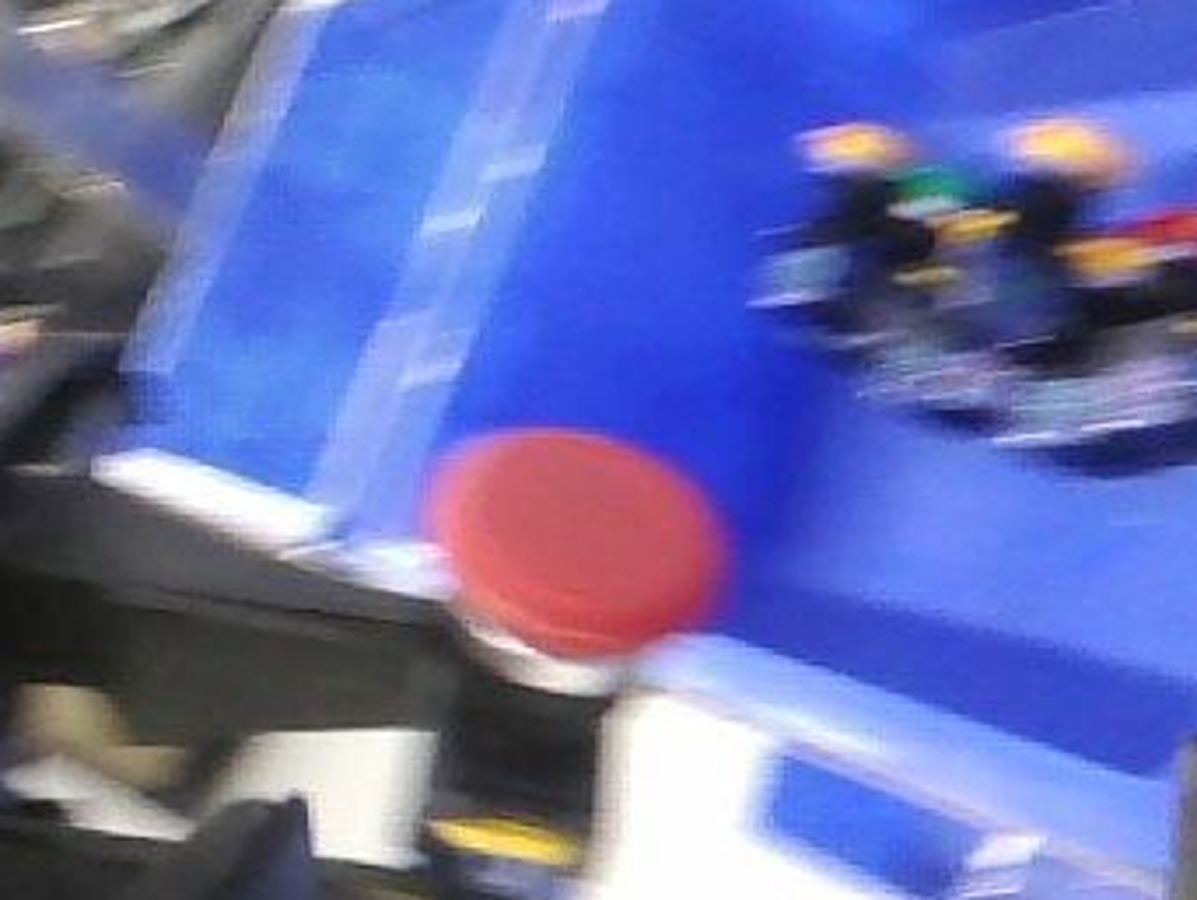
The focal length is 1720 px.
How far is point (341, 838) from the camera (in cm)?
30.0
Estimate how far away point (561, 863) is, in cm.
23.4
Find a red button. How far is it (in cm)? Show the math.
Position in the image: (582, 541)
Opposite edges: (429, 494), (714, 589)
Size in pixels = √((714 − 429)² + (589 − 494)²) = 300 px
Actual size ≈ 3.8 cm
Depth = focal length × actual size / size in pixels = 1720 × 3.8 / 300 = 21.8 cm
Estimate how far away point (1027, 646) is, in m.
0.568
